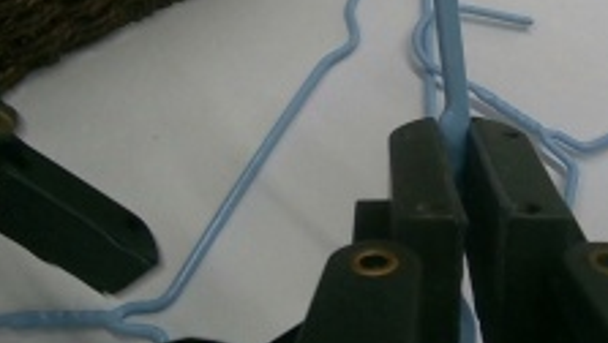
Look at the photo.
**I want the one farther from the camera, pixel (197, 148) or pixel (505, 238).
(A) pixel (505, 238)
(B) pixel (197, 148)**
B

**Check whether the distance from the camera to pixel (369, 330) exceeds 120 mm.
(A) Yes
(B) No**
B

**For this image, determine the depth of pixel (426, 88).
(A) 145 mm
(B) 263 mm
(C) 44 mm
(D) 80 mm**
B

